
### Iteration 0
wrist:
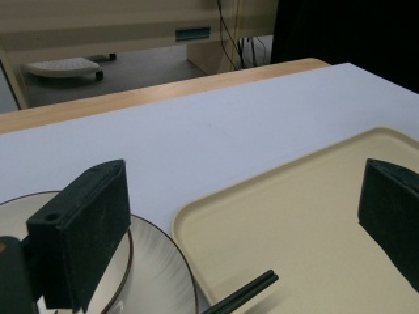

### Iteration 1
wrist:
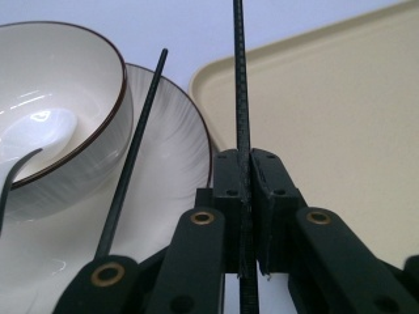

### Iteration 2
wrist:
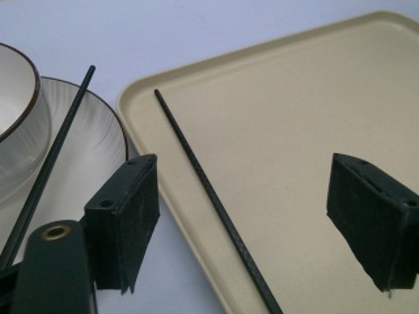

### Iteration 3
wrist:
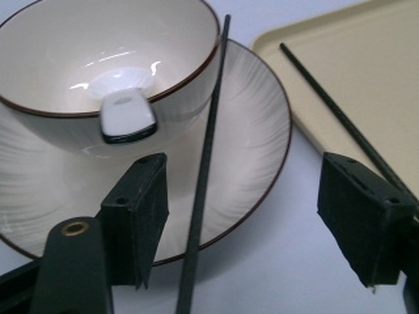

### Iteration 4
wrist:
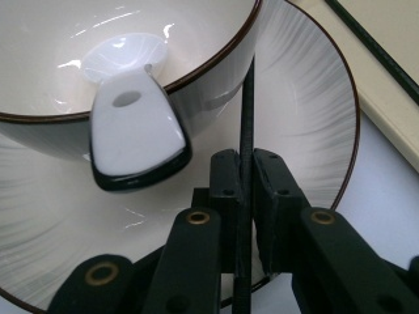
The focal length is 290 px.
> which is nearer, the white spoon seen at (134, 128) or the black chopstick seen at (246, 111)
the white spoon
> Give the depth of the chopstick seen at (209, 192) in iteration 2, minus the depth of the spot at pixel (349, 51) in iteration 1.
-5.8 centimetres
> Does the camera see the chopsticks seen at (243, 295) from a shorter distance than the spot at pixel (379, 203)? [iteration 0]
no
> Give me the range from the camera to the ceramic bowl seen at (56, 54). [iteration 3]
approximately 16.7 centimetres
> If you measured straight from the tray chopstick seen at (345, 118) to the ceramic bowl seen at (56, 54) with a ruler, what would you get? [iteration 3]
approximately 18.8 centimetres
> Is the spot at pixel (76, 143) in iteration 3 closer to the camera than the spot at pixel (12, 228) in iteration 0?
yes
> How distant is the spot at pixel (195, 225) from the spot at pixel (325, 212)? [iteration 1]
approximately 3.4 centimetres
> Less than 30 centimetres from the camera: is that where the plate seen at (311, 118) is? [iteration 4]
yes
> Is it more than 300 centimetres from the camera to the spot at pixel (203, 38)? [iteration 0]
no
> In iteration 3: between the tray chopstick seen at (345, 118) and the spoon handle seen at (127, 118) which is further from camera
the tray chopstick
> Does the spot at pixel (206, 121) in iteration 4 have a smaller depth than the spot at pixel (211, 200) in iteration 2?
yes
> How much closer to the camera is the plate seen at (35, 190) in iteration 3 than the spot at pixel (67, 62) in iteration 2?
11.5 centimetres
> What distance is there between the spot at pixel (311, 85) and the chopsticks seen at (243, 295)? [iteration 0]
approximately 46.7 centimetres
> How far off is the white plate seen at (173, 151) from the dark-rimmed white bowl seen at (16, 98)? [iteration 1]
approximately 9.9 centimetres
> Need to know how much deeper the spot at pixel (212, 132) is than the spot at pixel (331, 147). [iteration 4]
approximately 2.9 centimetres
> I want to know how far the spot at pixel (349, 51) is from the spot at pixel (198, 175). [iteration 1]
approximately 19.0 centimetres
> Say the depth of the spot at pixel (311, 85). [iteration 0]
approximately 55.6 centimetres
